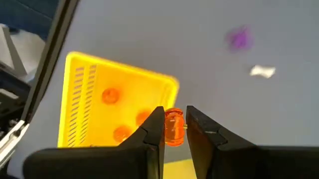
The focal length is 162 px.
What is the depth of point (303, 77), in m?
0.205
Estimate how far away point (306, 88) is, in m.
0.208
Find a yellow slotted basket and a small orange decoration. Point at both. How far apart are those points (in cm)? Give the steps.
Yellow slotted basket: pixel (94, 107), depth ~ 23.3 cm
Small orange decoration: pixel (173, 127), depth ~ 8.9 cm
Offset in the image plane ~ 10.1 cm
Depth offset = 23.3 - 8.9 = 14.4 cm
Straight-line distance = sqrt(offset in the image plane**2 + depth offset**2) = sqrt(10.1**2 + 14.4**2) = 17.6 cm
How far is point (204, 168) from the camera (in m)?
0.074
